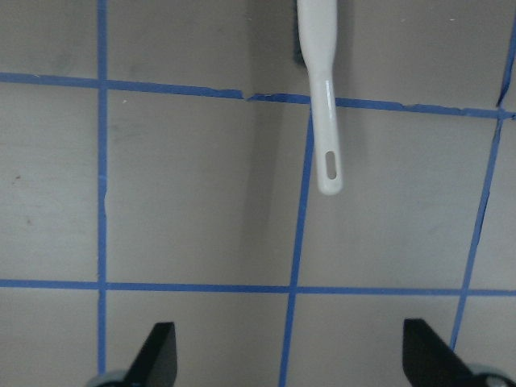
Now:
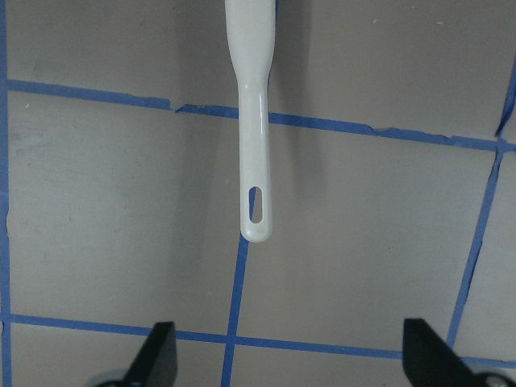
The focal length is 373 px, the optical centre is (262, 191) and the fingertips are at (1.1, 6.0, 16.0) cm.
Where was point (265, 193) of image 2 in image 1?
[337, 155]
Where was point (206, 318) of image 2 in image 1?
[273, 272]
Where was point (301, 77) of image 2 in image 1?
[347, 67]
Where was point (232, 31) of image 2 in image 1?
[304, 32]
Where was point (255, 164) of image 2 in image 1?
[328, 133]
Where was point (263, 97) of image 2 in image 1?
[330, 82]
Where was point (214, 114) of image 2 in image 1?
[278, 100]
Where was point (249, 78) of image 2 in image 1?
[318, 68]
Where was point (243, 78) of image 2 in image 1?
[314, 68]
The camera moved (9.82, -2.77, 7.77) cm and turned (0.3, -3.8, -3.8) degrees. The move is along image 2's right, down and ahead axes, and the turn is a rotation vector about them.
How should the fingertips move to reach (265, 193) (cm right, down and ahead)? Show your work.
Match in image 1: (337, 155)
Lens distortion: small
With the camera's turn undone = (337, 155) rotated by (-0.3, 3.8, 3.8) degrees = (365, 162)
Parallax in x = 365 - 265 = 100 px
Pixels from centre = 365 - 262 = 103 px
Depth = (focal length * move right - pixels from centre * move ahead) / parallax = (373 * 9.82 - 103 * 7.77) / 100 = (3662.86 - 800.31) / 100 = 2862.55 / 100 = 28.6 cm
Right of the camera = (x - centre x) * depth / focal length = (265 - 262) * 28.6 / 373 = 0.2 cm
Down from the camera = (y - centre y) * depth / focal length = (193 - 191) * 28.6 / 373 = 0.2 cm
Offset = (right, down, depth) - fingertips = (0.2, 0.2, 28.6) - (1.1, 6.0, 16.0) = (-0.9, -5.8, 12.6) cm
Between the fingers? no
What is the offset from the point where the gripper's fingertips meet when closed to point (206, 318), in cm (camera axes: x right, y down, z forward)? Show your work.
Match in image 1: (273, 272)
Lens distortion: small
With the camera's turn undone = (273, 272) rotated by (-0.3, 3.8, 3.8) degrees = (292, 276)
Parallax in x = 292 - 206 = 86 px
Pixels from centre = 292 - 262 = 30 px
Depth = (focal length * move right - pixels from centre * move ahead) / parallax = (373 * 9.82 - 30 * 7.77) / 86 = (3662.86 - 233.1) / 86 = 3429.76 / 86 = 39.9 cm
Right of the camera = (x - centre x) * depth / focal length = (206 - 262) * 39.9 / 373 = -6.0 cm
Down from the camera = (y - centre y) * depth / focal length = (318 - 191) * 39.9 / 373 = 13.6 cm
Offset = (right, down, depth) - fingertips = (-6.0, 13.6, 39.9) - (1.1, 6.0, 16.0) = (-7.1, 7.6, 23.9) cm
Between the fingers? no
